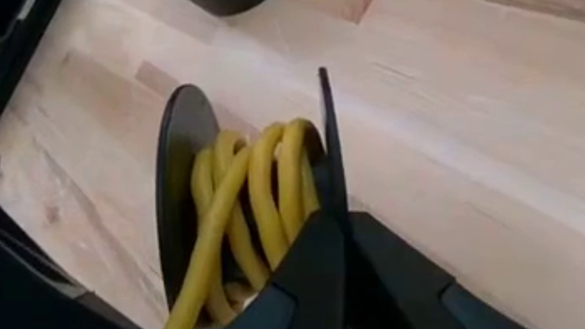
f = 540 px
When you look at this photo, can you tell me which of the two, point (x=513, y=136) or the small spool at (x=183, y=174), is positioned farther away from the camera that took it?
Point (x=513, y=136)
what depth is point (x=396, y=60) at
0.257 m
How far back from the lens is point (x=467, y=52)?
0.236 m
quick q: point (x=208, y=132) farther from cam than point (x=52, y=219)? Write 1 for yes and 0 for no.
0
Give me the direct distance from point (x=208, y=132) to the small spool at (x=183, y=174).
0.016 m
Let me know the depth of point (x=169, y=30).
0.374 m
